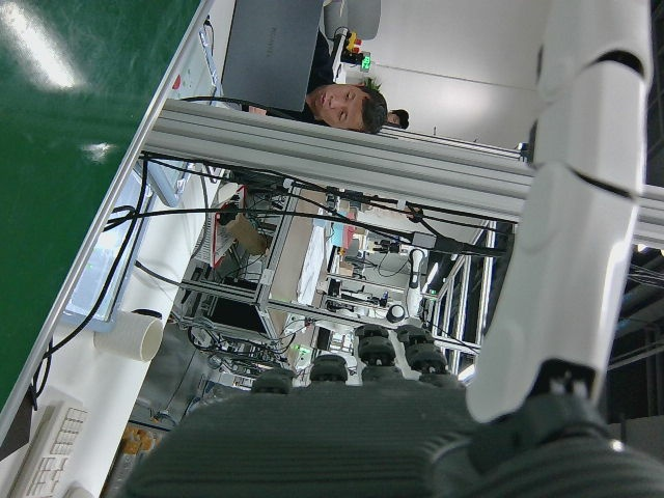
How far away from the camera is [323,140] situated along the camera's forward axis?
1.742ft

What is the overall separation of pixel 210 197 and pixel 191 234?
119mm

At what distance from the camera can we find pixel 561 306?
7.9 cm

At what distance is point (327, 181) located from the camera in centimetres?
52.8

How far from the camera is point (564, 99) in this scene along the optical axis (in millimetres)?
89

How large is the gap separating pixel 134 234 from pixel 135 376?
1.235 ft

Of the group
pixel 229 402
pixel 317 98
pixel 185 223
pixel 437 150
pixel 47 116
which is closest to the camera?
pixel 229 402

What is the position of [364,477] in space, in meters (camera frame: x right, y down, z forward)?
(0.005, 0.038, 0.081)

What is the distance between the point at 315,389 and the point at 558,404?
0.173 ft

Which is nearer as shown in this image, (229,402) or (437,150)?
(229,402)

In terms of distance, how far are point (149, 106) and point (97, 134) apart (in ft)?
0.251

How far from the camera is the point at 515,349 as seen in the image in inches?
3.28

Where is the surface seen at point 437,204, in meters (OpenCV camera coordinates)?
(0.112, -0.052, 0.521)

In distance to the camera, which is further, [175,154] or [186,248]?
[186,248]

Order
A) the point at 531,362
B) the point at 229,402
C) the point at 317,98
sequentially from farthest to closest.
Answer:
the point at 317,98, the point at 229,402, the point at 531,362

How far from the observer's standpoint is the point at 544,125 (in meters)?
0.092

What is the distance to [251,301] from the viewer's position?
2220 mm

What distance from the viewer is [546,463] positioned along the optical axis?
73 mm

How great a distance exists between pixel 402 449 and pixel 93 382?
3.134ft

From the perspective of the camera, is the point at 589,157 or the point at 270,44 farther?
the point at 270,44

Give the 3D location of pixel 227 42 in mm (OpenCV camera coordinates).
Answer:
(-265, -528, 1205)

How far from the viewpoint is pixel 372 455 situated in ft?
0.277
